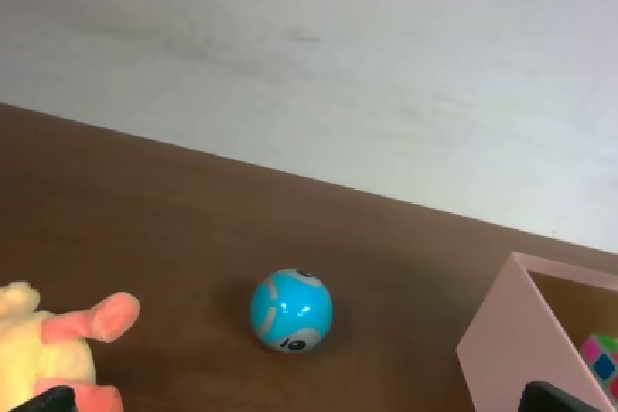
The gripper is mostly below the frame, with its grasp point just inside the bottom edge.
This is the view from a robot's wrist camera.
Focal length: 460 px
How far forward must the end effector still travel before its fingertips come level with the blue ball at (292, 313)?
Estimated 19 centimeters.
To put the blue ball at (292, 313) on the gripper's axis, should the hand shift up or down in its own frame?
Go down.
